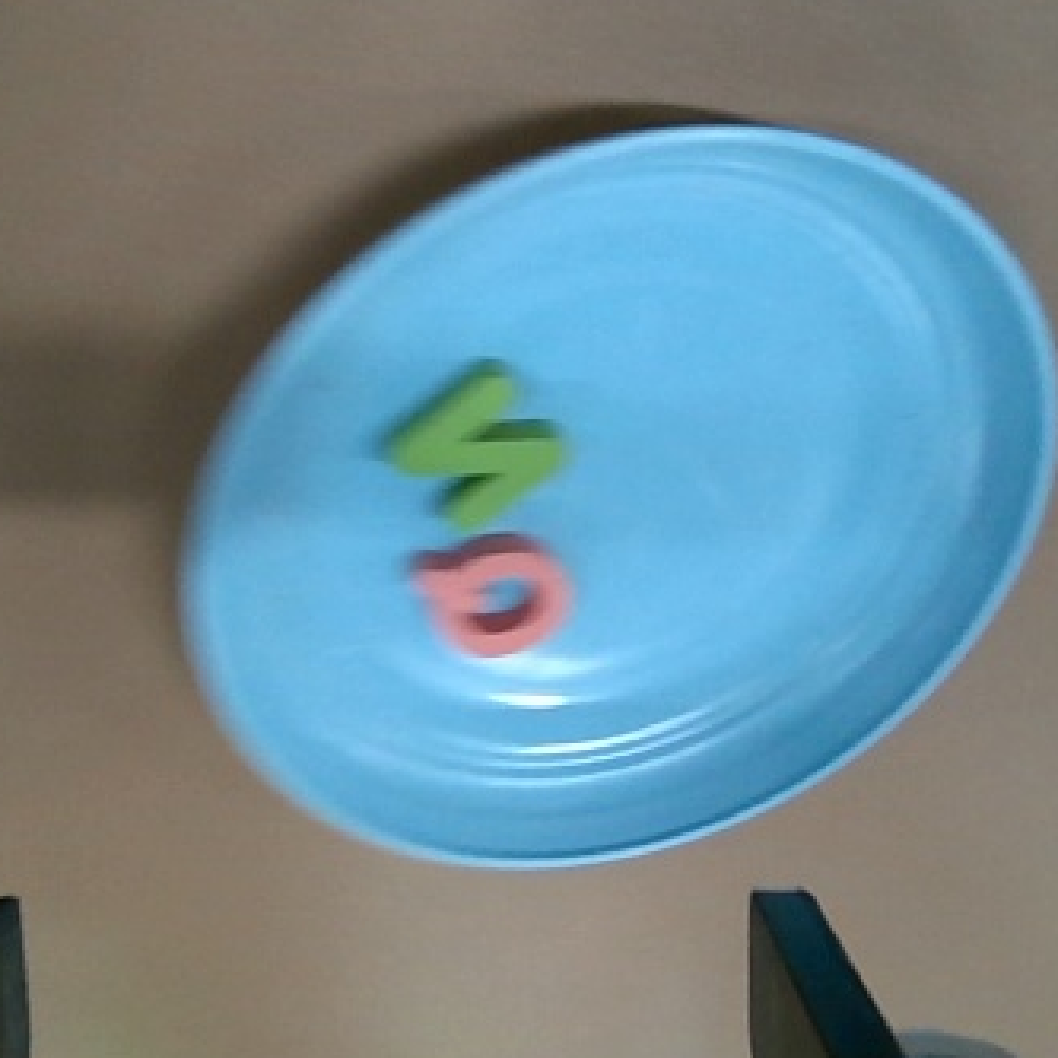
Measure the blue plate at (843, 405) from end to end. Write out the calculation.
True span ~ 19.5 cm
Endpoints: (213, 701), (1031, 291)
Apparent span = sqrt((1031 - 213)**2 + (701 - 291)**2) = 915 px
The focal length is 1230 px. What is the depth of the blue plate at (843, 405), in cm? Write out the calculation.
Distance from the camera = focal length * true span / apparent span = 1230 * 19.5 / 915 = 26.2 cm
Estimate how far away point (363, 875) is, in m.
0.345
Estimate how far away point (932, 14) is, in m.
0.246
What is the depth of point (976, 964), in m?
0.448
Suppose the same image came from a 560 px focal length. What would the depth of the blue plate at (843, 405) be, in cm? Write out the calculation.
Distance from the camera = focal length * true span / apparent span = 560 * 19.5 / 915 = 11.9 cm
